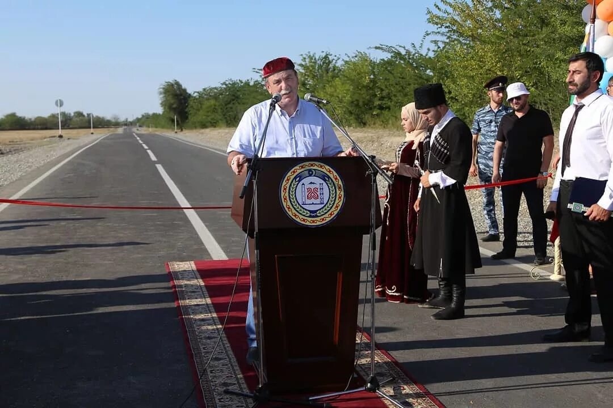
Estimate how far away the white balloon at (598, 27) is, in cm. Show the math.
Edge pixels: (585, 28), (607, 28)
True span across the line of sight ≈ 27.5 cm
Span in the image = 607 − 585 = 22 px
Focal length ≈ 710 px
Depth = focal length × true span / span in the image = 710 × 27.5 / 22 = 887.5 cm
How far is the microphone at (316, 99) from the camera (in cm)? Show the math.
Edge pixels: (304, 94), (328, 104)
True span across the line of sight ≈ 14.3 cm
Span in the image = √((328 − 304)² + (104 − 94)²) = 26 px
Depth = focal length × true span / span in the image = 710 × 14.3 / 26 = 390.5 cm
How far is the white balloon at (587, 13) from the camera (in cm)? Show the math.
Edge pixels: (587, 4), (585, 23)
True span across the line of sight ≈ 25.1 cm
Span in the image = √((587 − 585)² + (23 − 4)²) = 19 px
Depth = focal length × true span / span in the image = 710 × 25.1 / 19 = 937.9 cm
